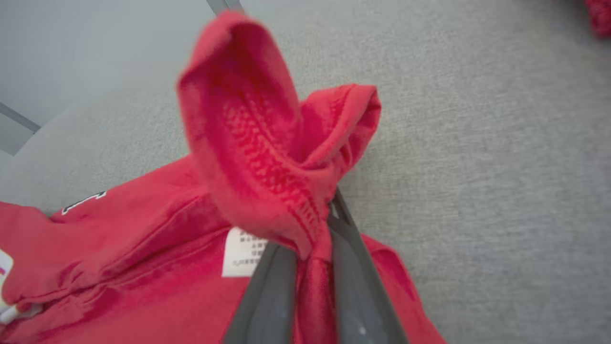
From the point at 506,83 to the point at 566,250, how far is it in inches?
3.51

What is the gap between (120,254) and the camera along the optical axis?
0.133 m

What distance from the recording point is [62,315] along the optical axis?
13.4 cm

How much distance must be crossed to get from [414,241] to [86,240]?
0.703 ft

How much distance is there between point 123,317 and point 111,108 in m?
0.297

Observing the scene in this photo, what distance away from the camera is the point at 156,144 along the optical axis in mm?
211

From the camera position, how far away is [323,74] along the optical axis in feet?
0.596

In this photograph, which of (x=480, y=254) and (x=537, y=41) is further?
(x=537, y=41)

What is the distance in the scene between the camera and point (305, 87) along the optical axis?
0.180 metres

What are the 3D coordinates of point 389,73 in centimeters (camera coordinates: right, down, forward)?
(5.6, -6.7, 15.9)

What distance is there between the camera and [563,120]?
4.20 inches

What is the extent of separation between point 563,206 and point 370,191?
7.7 cm

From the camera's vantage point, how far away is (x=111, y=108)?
1.027 feet

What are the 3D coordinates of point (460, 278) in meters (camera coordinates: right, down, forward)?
(0.061, 0.042, 0.093)

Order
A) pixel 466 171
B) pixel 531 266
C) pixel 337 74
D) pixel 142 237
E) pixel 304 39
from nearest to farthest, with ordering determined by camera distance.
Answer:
pixel 531 266 < pixel 466 171 < pixel 142 237 < pixel 337 74 < pixel 304 39

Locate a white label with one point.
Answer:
[244, 252]

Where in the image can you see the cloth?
(267, 158)

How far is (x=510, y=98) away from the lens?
0.120 metres

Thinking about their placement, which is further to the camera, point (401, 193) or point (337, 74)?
point (337, 74)
